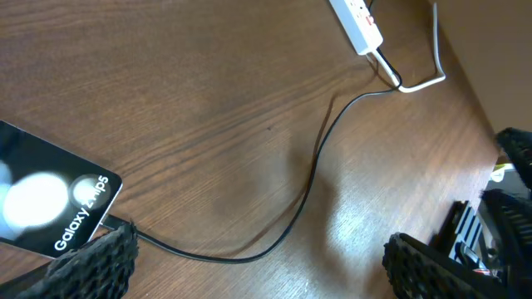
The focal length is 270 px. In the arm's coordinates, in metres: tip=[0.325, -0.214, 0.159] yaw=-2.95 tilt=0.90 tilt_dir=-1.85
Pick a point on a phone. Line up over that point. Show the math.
Phone: pixel (60, 190)
Where the gripper would land: (167, 240)
Gap right in the picture ≈ -0.084 m
Gap up in the picture ≈ 0.034 m
Picture right, in the arm's axes = (cos(yaw), sin(yaw)) = (cos(-2.95), sin(-2.95)) = (-0.982, -0.190)
Picture up, in the arm's axes = (-sin(yaw), cos(yaw)) = (0.190, -0.982)
Move = gap right × picture right + gap up × picture up = -0.084 × (-0.982, -0.190) + 0.034 × (0.190, -0.982) = (0.089, -0.017) m
Goal = tip + move = (0.325, -0.214) + (0.089, -0.017) = (0.414, -0.231) m
Length of the move = √(0.089² + (-0.017)²) = 0.091 m
Lined up before the move (within 0.02 m)? 0.091 ≥ 0.02, so no
